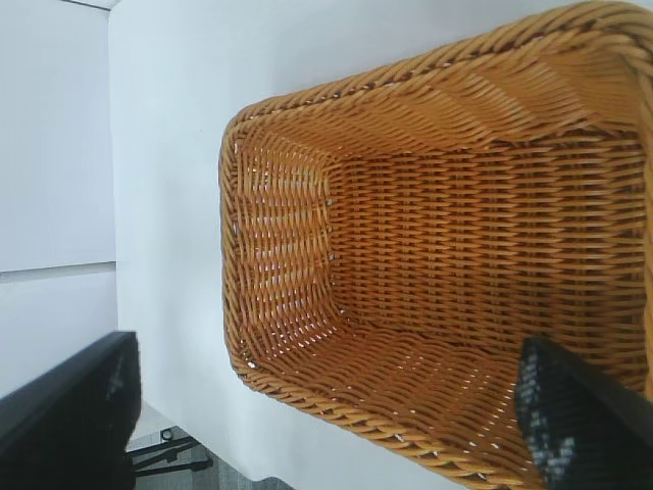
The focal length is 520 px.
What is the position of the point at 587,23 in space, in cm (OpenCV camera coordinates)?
(8.9, -7.4, 19.3)

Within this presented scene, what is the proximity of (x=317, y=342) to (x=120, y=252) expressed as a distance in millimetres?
482

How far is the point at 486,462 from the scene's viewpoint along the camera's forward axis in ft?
0.767

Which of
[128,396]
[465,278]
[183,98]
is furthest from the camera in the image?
[183,98]

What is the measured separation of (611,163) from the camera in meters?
0.266

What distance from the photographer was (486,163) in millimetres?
315

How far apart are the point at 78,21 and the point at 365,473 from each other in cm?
69.1

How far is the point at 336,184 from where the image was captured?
40.2cm

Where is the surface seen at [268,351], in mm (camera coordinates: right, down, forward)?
(-45, 81, 370)

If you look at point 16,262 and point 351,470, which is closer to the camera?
point 351,470

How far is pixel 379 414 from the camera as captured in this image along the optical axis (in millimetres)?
286

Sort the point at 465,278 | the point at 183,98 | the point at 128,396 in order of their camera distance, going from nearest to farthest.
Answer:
the point at 128,396 → the point at 465,278 → the point at 183,98

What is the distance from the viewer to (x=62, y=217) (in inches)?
29.57

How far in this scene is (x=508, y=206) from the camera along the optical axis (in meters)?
0.306

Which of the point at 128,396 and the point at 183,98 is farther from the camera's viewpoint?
the point at 183,98

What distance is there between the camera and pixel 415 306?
0.355m

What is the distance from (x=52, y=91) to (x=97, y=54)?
0.270 feet

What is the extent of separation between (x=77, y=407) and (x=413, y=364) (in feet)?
0.828

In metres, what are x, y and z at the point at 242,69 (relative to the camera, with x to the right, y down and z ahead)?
(-0.086, -0.154, 0.506)

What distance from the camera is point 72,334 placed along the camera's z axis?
2.514 ft

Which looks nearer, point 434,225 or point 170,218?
point 434,225

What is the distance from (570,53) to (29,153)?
28.15 inches

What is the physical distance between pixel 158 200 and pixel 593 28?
1.846 feet
